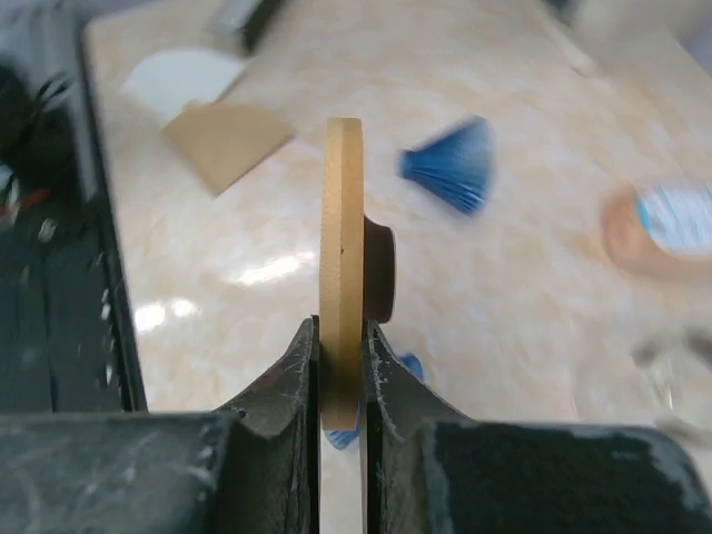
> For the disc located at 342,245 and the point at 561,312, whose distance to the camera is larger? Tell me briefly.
Farther: the point at 561,312
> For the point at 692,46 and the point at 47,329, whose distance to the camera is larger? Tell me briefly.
Farther: the point at 692,46
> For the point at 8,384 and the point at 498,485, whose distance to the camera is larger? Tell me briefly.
Farther: the point at 8,384
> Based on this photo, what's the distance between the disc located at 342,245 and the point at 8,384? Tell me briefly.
That's roughly 0.451 m.
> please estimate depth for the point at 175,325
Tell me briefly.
It's roughly 0.430 m from the lens.
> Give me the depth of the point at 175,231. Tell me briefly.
I'd say 0.472 m.
